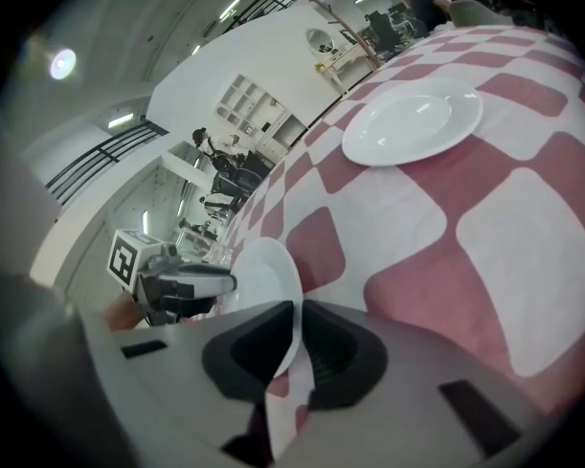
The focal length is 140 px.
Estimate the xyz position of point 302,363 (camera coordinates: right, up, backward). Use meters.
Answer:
(0.007, -0.102, -0.092)

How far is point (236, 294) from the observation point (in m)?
0.195

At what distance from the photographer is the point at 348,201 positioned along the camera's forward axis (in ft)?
0.418

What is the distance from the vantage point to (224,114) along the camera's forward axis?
7.758 ft

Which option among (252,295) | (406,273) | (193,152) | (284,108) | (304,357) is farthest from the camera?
(193,152)

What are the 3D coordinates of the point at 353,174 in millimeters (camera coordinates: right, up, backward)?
(63, 61, -135)

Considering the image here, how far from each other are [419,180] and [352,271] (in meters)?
0.083

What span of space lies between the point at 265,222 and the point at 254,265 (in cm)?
10.6

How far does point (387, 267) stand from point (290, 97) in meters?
3.565

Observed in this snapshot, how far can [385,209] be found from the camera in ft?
0.310

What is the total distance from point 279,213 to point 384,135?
179mm

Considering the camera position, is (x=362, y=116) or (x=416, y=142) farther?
(x=362, y=116)

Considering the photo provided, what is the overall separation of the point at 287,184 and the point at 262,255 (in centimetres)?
15.5

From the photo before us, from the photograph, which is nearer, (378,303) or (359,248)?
(378,303)

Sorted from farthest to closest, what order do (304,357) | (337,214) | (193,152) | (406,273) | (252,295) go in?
(193,152) → (252,295) → (337,214) → (304,357) → (406,273)

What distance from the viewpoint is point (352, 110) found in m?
0.196

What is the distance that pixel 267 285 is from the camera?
0.507ft

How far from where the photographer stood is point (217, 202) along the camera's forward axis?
6.593 ft

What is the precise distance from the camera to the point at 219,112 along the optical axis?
2316 millimetres

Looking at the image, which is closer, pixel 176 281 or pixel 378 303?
pixel 378 303

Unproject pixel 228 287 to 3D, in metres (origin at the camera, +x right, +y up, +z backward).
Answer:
(-0.086, -0.072, -0.179)

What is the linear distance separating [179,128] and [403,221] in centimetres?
443.9

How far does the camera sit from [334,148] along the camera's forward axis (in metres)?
0.186
